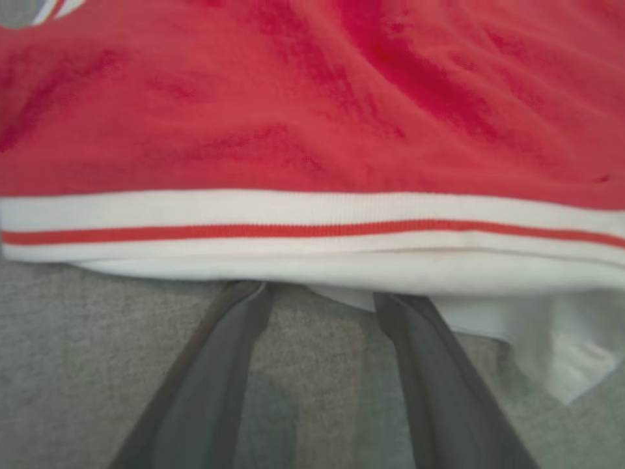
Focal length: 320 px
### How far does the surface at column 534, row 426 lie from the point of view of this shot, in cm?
9.8 centimetres.

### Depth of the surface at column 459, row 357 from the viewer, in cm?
6.7 centimetres.

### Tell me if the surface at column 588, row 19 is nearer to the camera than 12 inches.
Yep.

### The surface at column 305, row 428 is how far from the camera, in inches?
3.3 inches.

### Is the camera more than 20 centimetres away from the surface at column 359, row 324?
Nope.

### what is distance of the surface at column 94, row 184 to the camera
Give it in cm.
8.2 centimetres.

